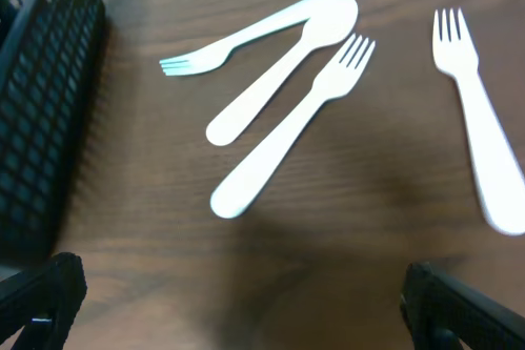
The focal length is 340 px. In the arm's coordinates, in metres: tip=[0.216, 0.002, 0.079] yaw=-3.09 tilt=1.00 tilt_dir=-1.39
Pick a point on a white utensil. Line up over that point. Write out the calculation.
White utensil: pixel (507, 201)
Where the gripper would land: (277, 323)
Offset right in the image ≈ 0.127 m
Offset up in the image ≈ 0.058 m
Image right, in the arm's axes = (cos(yaw), sin(yaw)) = (cos(-3.09), sin(-3.09)) = (-0.999, -0.052)
Image up, in the arm's axes = (-sin(yaw), cos(yaw)) = (0.052, -0.999)
Move = offset right * image right + offset up * image up = 0.127 * (-0.999, -0.052) + 0.058 * (0.052, -0.999) = (-0.124, -0.065) m
Target = tip + move = (0.216, 0.002) + (-0.124, -0.065) = (0.092, -0.063) m
Distance to move = sqrt((-0.124)^2 + (-0.065)^2) = 0.140 m
Lined up before moving (within 0.02 m)? 0.140 >= 0.02, so no
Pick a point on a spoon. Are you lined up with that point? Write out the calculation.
Spoon: pixel (329, 25)
Where the gripper would land: (277, 323)
Offset right in the image ≈ 0.053 m
Offset up in the image ≈ 0.215 m
Image right, in the arm's axes = (cos(yaw), sin(yaw)) = (cos(-3.09), sin(-3.09)) = (-0.999, -0.052)
Image up, in the arm's axes = (-sin(yaw), cos(yaw)) = (0.052, -0.999)
Move = offset right * image right + offset up * image up = 0.053 * (-0.999, -0.052) + 0.215 * (0.052, -0.999) = (-0.042, -0.218) m
Target = tip + move = (0.216, 0.002) + (-0.042, -0.218) = (0.174, -0.216) m
Distance to move = sqrt((-0.042)^2 + (-0.218)^2) = 0.222 m
Lined up (within 0.02 m)? 0.222 >= 0.02, so no
